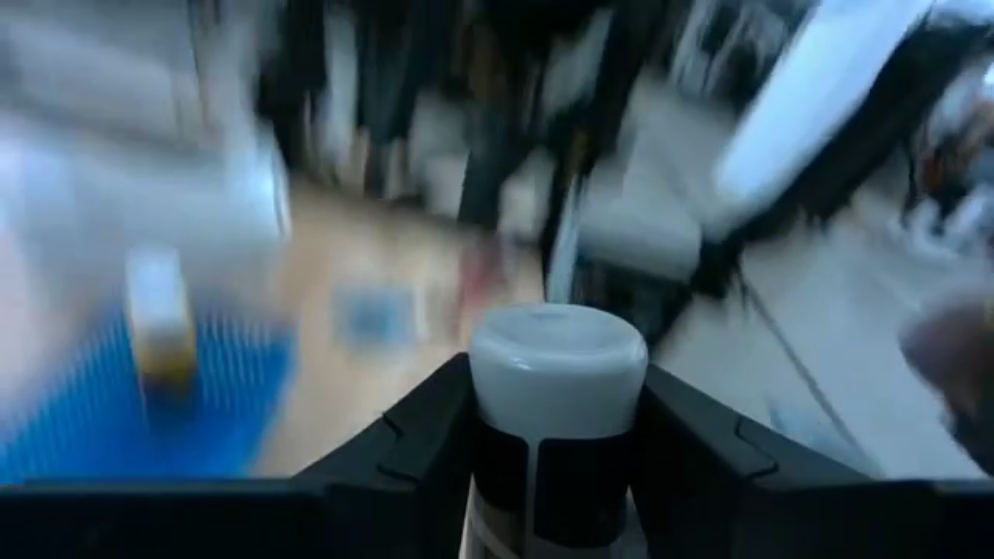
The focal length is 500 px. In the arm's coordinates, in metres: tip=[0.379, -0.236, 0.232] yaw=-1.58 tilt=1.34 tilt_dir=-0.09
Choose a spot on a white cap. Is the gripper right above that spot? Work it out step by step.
White cap: pixel (558, 407)
Going straight down, the gripper lands at: (548, 372)
Error right in the picture ≈ -0.006 m
Error up in the picture ≈ -0.023 m
Picture right, in the arm's axes = (cos(yaw), sin(yaw)) = (cos(-1.58), sin(-1.58)) = (-0.009, -1.000)
Picture up, in the arm's axes = (-sin(yaw), cos(yaw)) = (1.000, -0.009)
Move = error right * picture right + error up * picture up = -0.006 * (-0.009, -1.000) + (-0.023) * (1.000, -0.009) = (-0.023, 0.006) m
New position = tip + move = (0.379, -0.236) + (-0.023, 0.006) = (0.356, -0.230) m
Length of the move = sqrt((-0.023)^2 + 0.006^2) = 0.024 m
Lined up (within 0.02 m)? 0.024 >= 0.02, so no
